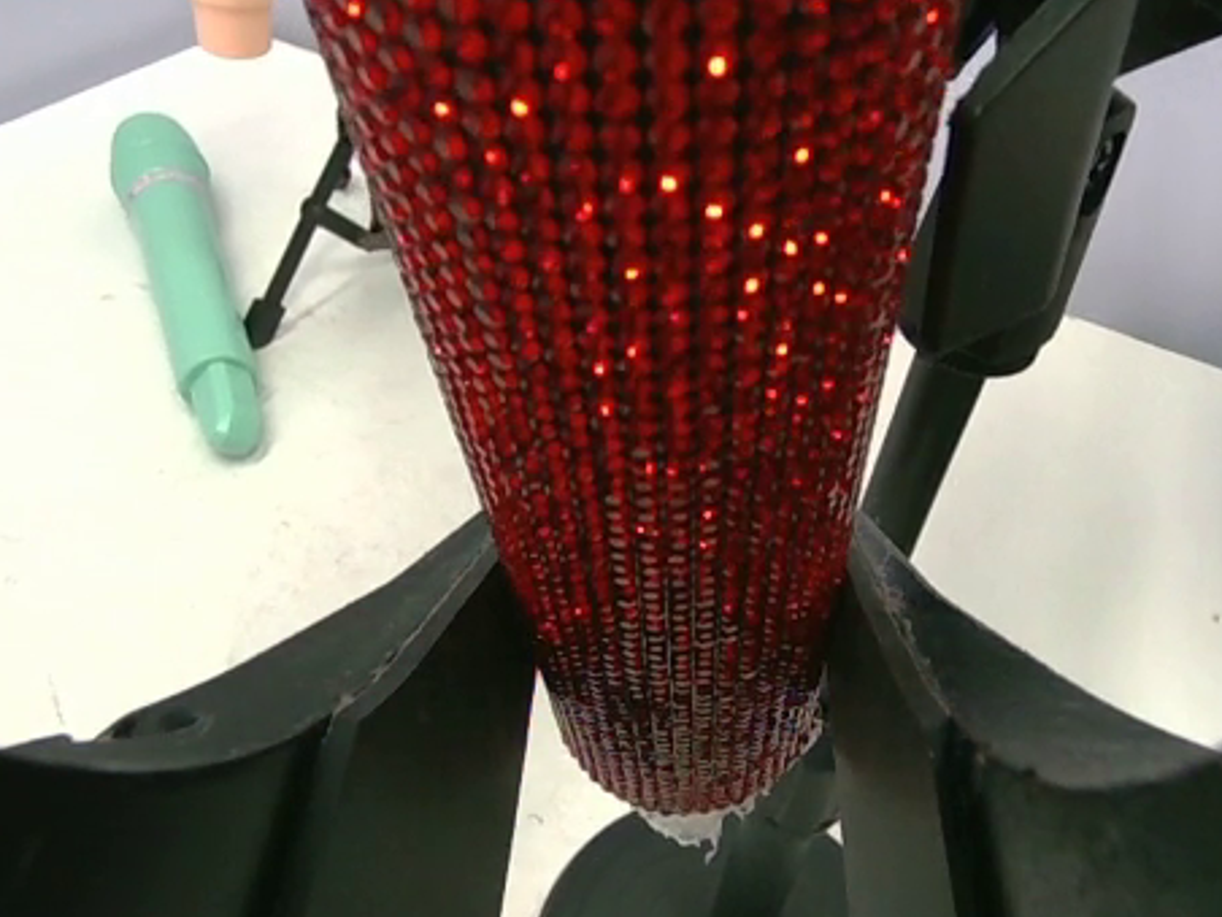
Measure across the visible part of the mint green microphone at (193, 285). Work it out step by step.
Physical size ≈ 3.2 cm
Opposite edges: (154, 298), (226, 275)
Size in the image = √((226 - 154)² + (298 - 275)²) = 76 px
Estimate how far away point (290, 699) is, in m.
0.08
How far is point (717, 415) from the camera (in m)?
0.08
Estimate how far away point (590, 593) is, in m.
0.10
